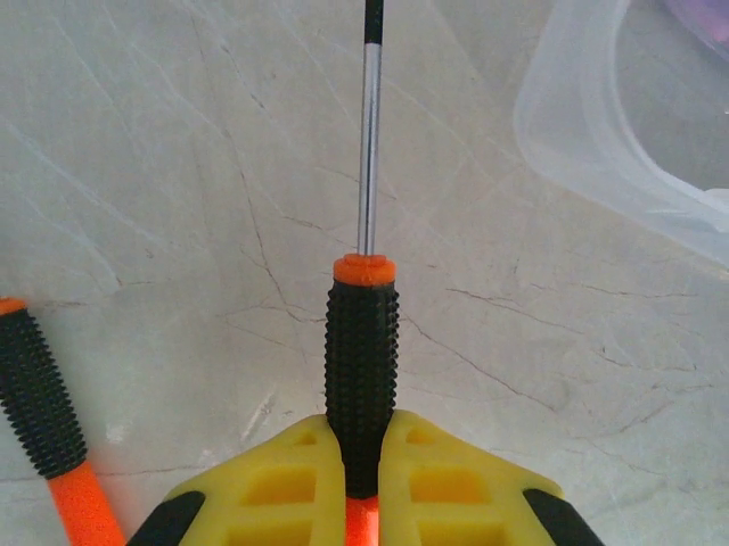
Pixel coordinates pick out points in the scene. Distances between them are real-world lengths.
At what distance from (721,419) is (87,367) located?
0.209 metres

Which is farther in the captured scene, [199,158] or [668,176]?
[668,176]

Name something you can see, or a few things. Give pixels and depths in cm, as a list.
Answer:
- slim orange-collared screwdriver (362, 342): 8.4 cm

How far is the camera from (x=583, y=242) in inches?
5.64

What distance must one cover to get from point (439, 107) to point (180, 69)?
73mm

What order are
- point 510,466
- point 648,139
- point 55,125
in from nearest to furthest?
point 510,466, point 55,125, point 648,139

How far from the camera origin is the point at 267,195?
0.412 ft

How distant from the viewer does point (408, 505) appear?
0.196 ft

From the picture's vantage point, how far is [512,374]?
0.469 feet

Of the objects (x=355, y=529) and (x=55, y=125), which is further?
(x=55, y=125)

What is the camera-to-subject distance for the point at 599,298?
14.6 cm

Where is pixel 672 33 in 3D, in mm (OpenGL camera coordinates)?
(100, 77, -141)

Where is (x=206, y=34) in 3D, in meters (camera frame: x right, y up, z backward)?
(-0.041, 0.065, -0.119)

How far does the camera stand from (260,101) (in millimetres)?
123

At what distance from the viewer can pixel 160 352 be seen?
12.4 cm

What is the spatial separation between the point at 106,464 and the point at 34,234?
66 millimetres

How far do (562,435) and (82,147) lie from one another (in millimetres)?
168

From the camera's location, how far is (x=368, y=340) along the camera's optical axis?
84mm
